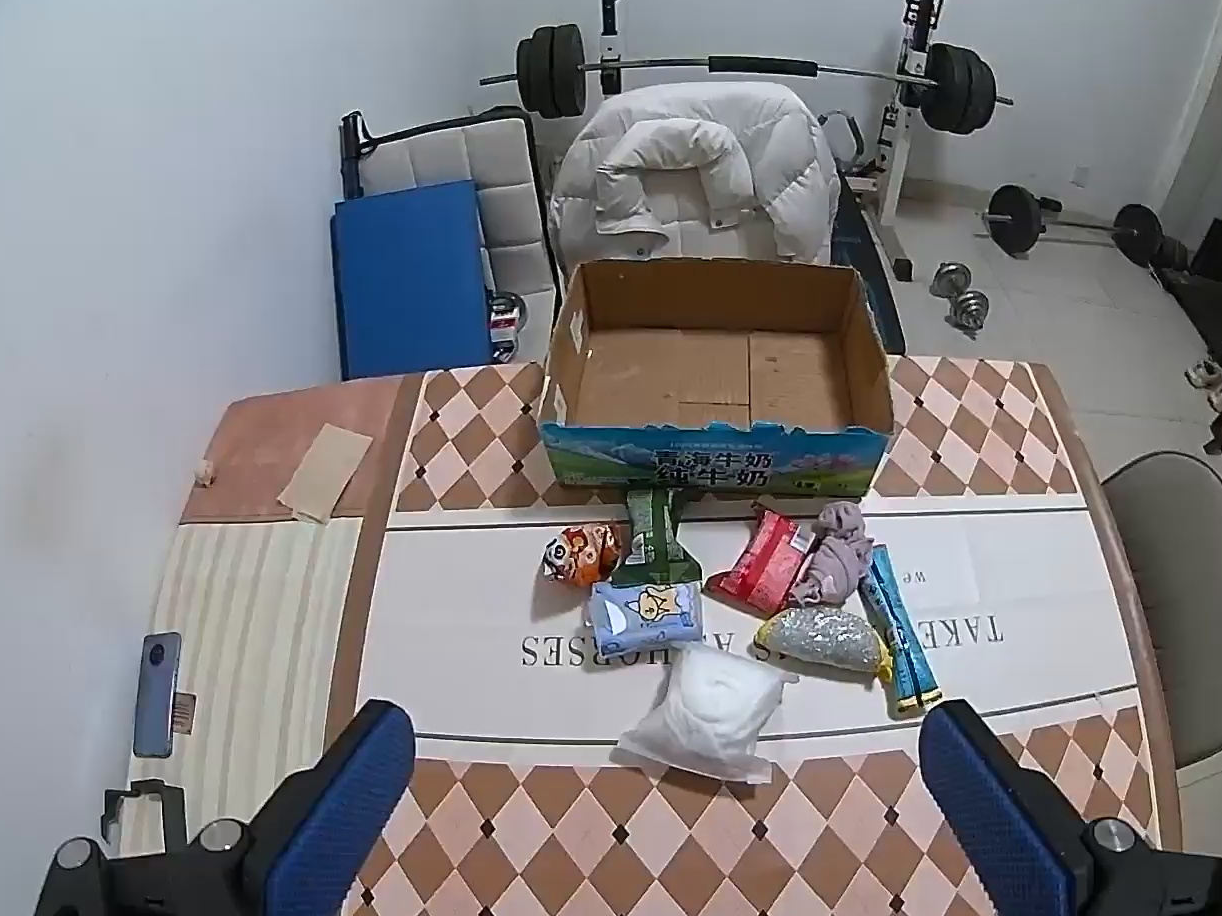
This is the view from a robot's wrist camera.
Question: Which side of the puffy white plastic pouch, right or left in the image, would need padding to protect it from a sideways knock against the slim blue stick packet near <901, 635>?
Answer: right

Question: Does the crumpled mauve cloth near <836, 560> come before or after the image centre in a left-to-right scan?
Answer: after

Question: Suppose the slim blue stick packet near <901, 635> stays put and the light blue tissue pack gets nudged toward it. Seen from the camera, does the light blue tissue pack slide left or right?
Answer: right

Question: Would cropping away the left half of this picture keep the crumpled mauve cloth near <836, 560> in view?
Answer: yes

